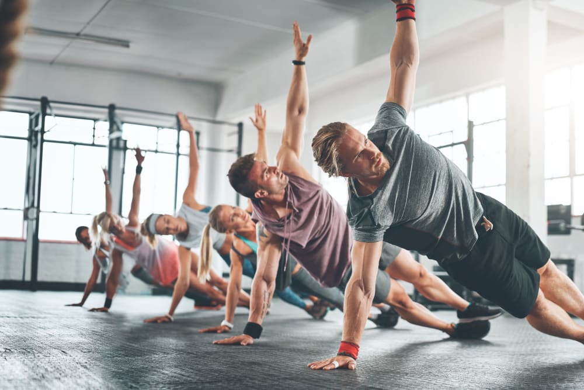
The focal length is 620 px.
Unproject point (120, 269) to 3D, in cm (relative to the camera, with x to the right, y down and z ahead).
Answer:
(-141, 61, 511)

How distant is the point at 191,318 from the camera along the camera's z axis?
4.58m

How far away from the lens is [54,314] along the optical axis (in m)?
4.55

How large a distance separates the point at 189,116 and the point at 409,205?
8.99 m

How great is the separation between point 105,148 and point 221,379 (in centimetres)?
860

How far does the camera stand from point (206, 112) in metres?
10.9

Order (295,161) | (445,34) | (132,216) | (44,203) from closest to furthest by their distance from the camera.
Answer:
(295,161)
(132,216)
(445,34)
(44,203)

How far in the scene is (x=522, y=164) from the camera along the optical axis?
540 centimetres

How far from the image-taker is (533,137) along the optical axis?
17.7 feet

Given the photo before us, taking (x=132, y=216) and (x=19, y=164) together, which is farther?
(x=19, y=164)

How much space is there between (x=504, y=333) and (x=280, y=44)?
5.79 m

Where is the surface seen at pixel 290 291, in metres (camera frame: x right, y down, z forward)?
(-0.01, 0.76, 4.92)

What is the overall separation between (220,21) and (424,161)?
6.19m

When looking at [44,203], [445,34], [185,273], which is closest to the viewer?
[185,273]

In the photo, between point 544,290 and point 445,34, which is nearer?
point 544,290

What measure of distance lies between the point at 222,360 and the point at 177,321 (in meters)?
2.08

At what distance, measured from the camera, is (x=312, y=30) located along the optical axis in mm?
7812

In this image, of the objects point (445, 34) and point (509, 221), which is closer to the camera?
point (509, 221)

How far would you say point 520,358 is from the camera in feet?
8.25

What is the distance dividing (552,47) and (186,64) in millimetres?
5289

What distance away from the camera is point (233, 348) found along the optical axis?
267 cm

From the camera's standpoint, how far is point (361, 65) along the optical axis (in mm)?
7367

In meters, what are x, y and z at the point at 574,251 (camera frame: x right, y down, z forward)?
(3.08, 0.62, 6.77)
